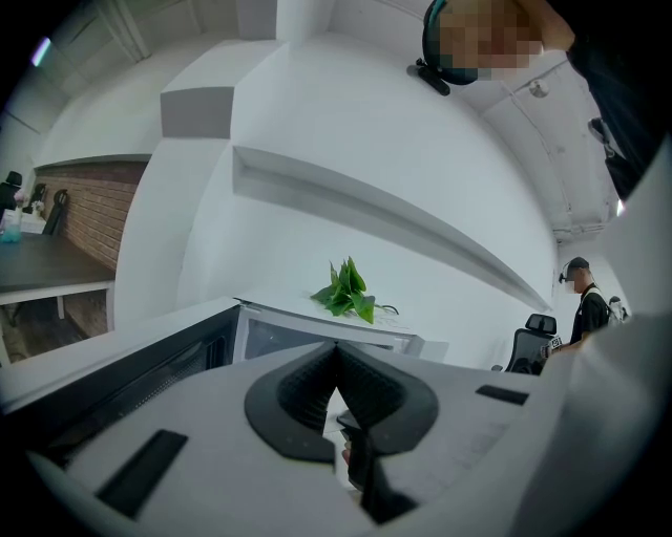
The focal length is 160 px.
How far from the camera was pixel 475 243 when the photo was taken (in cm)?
75.0

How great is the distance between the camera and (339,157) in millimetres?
542

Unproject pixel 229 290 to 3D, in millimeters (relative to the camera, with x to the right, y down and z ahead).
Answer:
(-460, 99, 605)

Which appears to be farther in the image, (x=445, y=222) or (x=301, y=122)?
(x=445, y=222)

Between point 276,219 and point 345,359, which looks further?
point 276,219

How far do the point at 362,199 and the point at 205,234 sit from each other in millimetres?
687

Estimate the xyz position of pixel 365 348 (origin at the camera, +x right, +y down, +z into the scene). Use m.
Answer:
(0.019, 0.053, 0.095)

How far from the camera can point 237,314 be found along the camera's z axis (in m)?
0.213

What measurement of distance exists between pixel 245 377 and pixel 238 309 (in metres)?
0.187

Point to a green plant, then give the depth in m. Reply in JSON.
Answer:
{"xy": [347, 291], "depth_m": 0.335}

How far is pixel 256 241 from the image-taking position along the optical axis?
630mm

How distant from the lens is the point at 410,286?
2.601ft

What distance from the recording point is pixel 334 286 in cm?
35.0

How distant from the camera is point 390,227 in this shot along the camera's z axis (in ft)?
2.506

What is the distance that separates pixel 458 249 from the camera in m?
0.876

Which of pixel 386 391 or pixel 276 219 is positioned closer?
pixel 386 391

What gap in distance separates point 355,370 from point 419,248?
0.864m

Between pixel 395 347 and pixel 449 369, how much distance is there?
249mm
